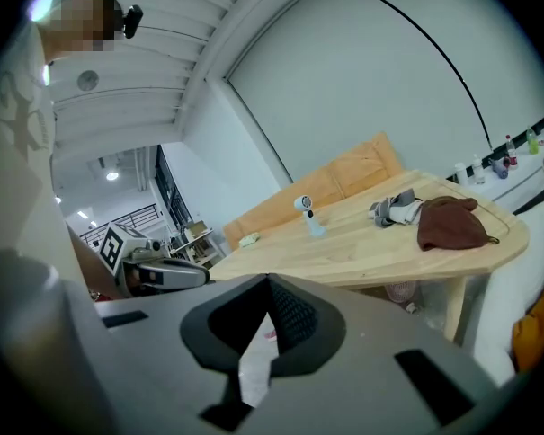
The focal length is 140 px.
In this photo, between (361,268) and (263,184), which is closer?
(361,268)

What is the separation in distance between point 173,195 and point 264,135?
4.205 meters

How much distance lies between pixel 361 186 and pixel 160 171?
6190 mm

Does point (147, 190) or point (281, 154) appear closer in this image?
point (281, 154)

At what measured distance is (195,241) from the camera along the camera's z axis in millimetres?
1745

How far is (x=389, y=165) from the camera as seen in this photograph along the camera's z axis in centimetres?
62.6

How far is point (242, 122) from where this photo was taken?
1.119 m

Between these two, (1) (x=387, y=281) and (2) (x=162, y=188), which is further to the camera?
(2) (x=162, y=188)

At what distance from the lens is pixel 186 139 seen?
1.786 meters

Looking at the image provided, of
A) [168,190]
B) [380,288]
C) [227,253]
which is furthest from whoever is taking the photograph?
[168,190]

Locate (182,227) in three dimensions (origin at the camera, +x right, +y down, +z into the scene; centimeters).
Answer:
(-128.6, 16.2, 176.0)

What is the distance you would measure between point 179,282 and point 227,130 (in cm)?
152.5

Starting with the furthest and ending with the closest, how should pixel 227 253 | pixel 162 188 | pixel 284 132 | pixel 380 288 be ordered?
pixel 162 188
pixel 227 253
pixel 284 132
pixel 380 288

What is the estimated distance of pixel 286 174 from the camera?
4.253ft

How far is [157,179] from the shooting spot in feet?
15.566

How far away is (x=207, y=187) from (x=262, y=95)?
1.433 metres

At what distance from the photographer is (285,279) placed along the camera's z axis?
97 millimetres

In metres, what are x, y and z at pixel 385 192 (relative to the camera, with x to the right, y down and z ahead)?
(0.524, -0.108, 0.517)

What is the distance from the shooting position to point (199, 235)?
72.39 inches

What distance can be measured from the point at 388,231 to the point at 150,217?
7.334 m

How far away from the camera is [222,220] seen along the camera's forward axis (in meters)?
1.976

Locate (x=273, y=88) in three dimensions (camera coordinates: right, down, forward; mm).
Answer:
(21, -1238, 993)

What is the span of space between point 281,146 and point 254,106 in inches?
22.67
